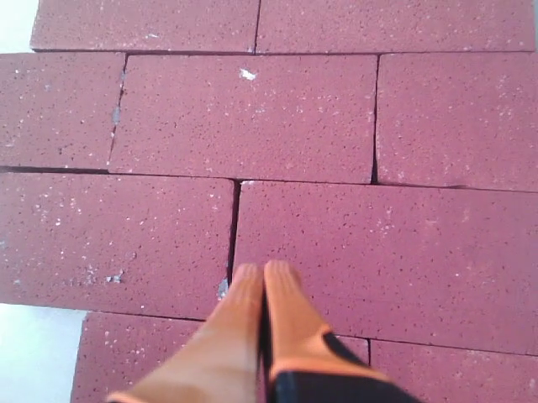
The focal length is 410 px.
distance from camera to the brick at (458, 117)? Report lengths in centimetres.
34.6
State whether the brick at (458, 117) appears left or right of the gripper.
right
